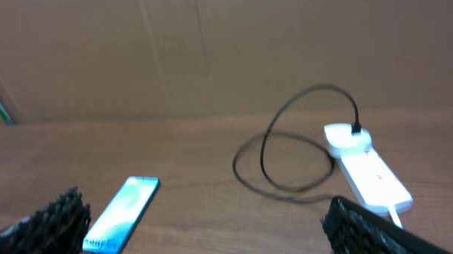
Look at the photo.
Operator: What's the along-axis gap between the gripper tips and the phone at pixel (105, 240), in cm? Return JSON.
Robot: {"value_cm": 19.0}
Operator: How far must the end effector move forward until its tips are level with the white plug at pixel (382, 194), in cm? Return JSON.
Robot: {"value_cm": 19.8}
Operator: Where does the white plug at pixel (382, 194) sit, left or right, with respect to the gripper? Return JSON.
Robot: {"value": "right"}
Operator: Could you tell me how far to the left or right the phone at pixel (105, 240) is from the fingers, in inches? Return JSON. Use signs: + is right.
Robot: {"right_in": -6.5}
